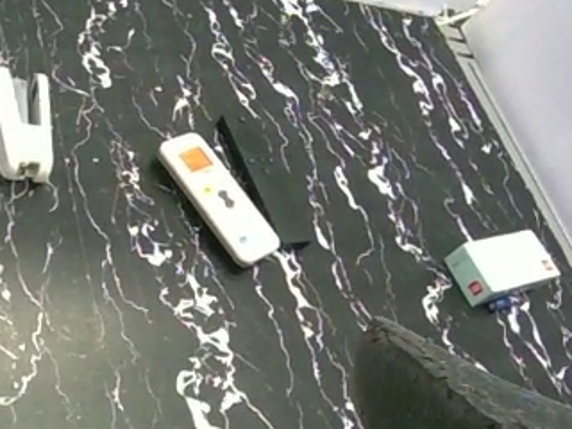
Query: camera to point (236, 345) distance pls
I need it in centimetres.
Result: Around 61.9 cm
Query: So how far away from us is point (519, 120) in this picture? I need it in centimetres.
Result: Around 110.3 cm
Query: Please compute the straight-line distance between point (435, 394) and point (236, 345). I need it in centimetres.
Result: Around 51.3 cm
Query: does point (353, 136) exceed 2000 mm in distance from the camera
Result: No
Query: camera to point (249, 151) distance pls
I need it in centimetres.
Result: Around 75.0 cm
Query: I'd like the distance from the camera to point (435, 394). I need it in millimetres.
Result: Around 116 mm
